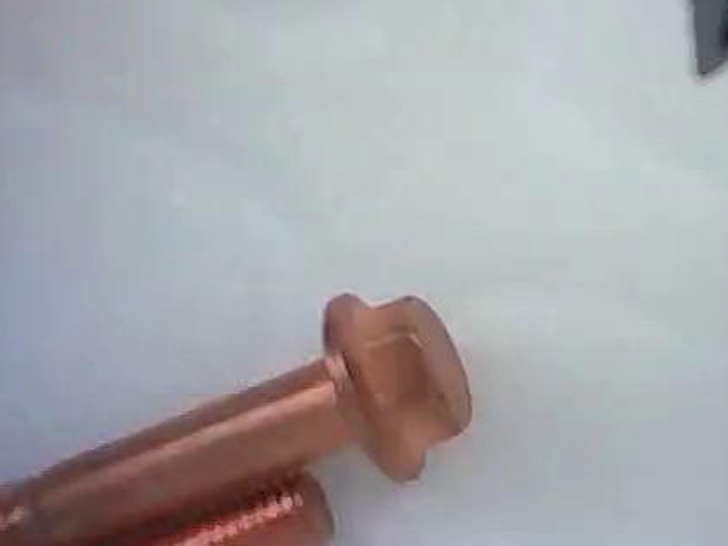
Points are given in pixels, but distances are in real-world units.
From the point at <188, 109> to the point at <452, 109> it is 2.8 in.
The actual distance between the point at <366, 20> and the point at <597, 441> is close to 5.0 in.
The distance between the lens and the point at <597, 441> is 8.0 in.
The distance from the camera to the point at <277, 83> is 8.4 in.
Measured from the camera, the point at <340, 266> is 8.3 in away.
